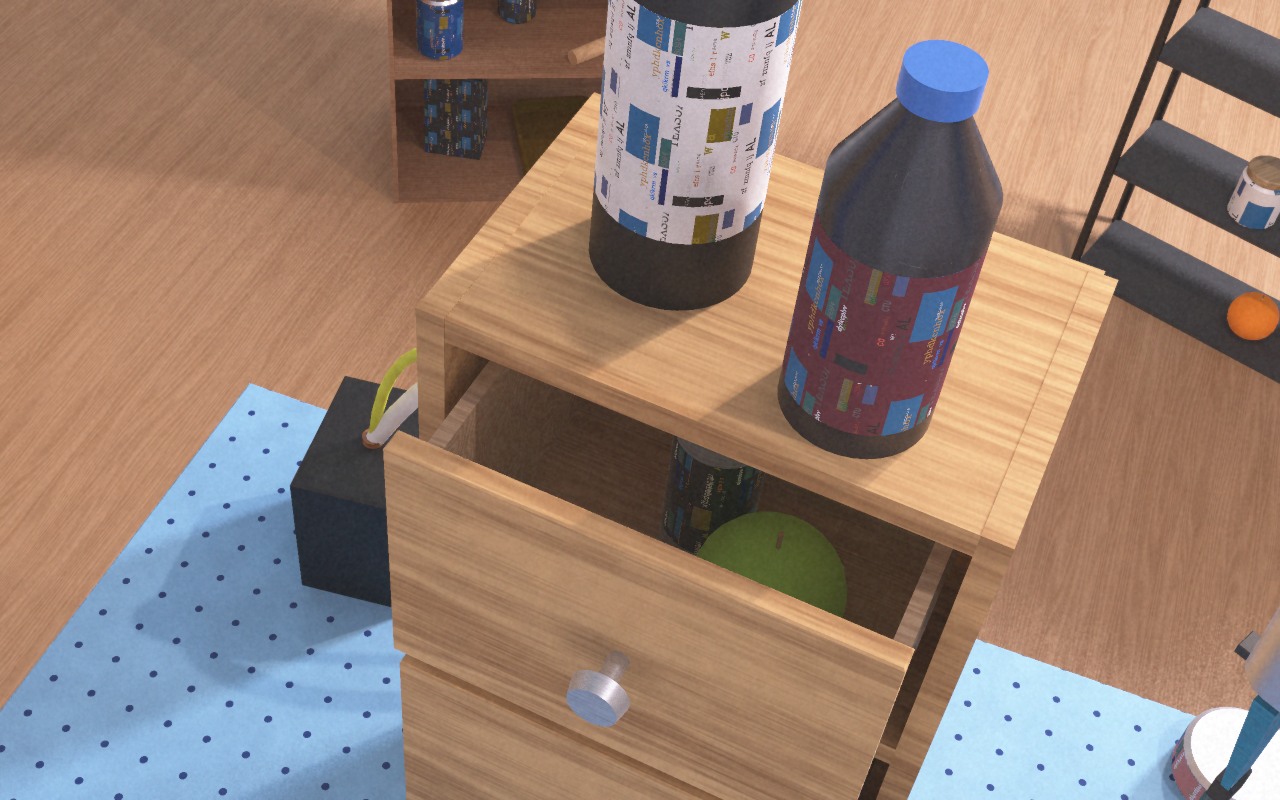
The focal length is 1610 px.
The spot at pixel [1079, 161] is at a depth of 296.1 centimetres.
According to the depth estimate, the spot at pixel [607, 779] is 78.5 centimetres from the camera.
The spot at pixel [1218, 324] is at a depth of 268.3 centimetres.
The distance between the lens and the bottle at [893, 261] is 58.4 centimetres.
